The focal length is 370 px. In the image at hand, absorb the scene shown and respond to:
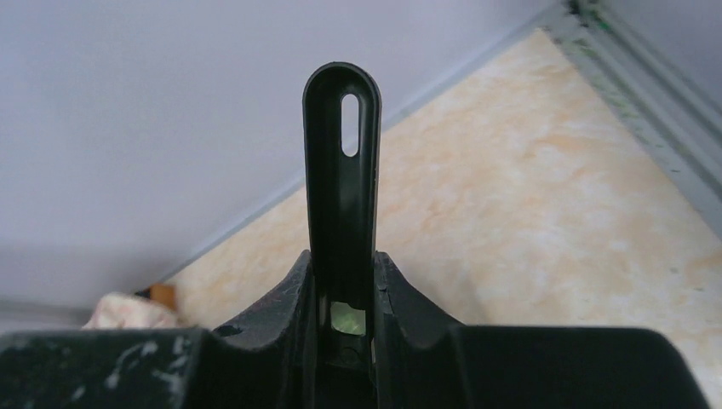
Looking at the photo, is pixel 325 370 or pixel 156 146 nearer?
pixel 325 370

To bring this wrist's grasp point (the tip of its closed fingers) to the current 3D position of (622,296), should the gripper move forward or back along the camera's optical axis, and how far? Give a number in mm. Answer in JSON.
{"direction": "forward", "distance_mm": 182}

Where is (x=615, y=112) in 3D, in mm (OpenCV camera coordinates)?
(271, -101, 389)

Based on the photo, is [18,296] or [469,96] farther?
[18,296]

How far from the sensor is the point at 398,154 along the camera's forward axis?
1.789 feet

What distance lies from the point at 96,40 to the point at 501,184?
49.1 cm

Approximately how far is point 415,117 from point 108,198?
1.734ft

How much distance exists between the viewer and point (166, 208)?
2.189 ft

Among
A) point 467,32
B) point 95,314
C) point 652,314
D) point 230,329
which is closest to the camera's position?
point 230,329

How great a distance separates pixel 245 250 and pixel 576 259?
21.11 inches

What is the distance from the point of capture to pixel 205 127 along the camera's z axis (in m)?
0.538

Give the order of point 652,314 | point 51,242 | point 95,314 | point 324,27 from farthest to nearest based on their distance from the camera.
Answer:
point 95,314
point 51,242
point 324,27
point 652,314

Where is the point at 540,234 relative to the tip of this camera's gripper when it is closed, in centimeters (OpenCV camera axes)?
(19.5, 0.9, 24.2)

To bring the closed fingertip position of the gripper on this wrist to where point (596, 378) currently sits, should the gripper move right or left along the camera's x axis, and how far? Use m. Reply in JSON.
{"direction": "right", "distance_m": 0.024}

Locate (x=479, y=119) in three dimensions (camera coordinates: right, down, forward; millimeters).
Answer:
(156, -115, 483)

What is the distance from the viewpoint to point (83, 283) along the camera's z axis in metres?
0.819

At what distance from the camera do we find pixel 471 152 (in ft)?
1.554

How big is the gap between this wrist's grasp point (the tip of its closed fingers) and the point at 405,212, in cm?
36.0

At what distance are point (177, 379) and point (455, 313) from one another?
41.3 cm

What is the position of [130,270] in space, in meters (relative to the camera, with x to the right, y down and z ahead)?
(-0.516, 0.142, 0.816)

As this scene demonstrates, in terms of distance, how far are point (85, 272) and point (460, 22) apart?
0.873 m

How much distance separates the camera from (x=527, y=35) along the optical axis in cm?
48.7

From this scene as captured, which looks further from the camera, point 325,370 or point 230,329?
point 325,370

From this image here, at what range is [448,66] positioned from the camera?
0.534 m

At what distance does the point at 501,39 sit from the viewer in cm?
50.9

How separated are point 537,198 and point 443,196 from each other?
114mm

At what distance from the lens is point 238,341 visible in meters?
0.066
